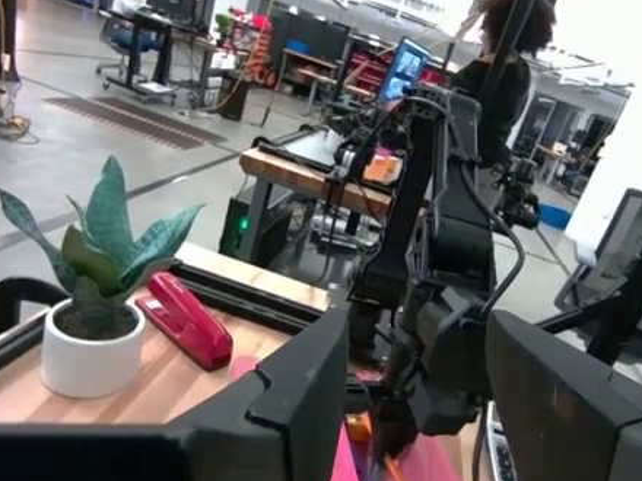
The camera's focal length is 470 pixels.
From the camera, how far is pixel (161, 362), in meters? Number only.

0.64

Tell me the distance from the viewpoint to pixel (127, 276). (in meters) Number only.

0.54

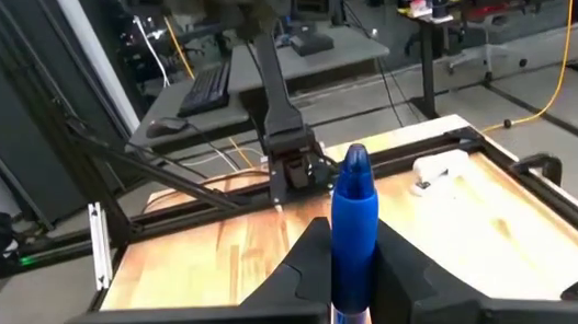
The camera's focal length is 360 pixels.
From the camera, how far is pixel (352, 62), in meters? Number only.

0.99

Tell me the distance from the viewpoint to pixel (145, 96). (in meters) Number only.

3.59

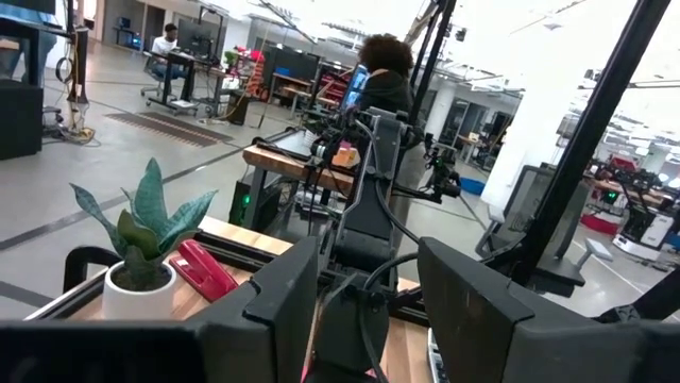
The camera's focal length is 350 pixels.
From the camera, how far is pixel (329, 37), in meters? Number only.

5.09

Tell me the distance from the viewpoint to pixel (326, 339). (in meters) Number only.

0.31

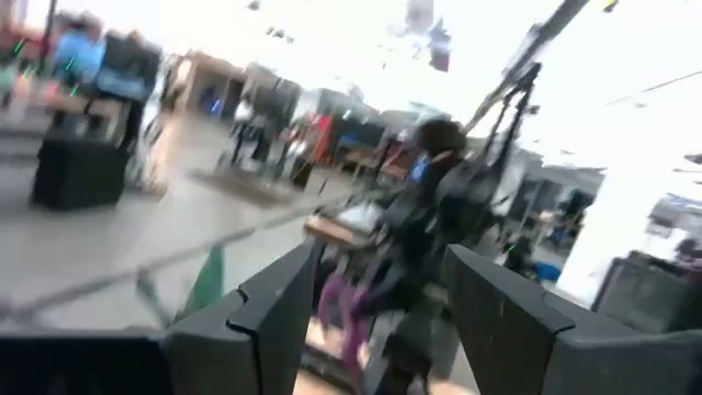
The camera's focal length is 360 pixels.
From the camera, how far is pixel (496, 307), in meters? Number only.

0.07

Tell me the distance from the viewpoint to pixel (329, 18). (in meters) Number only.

4.61

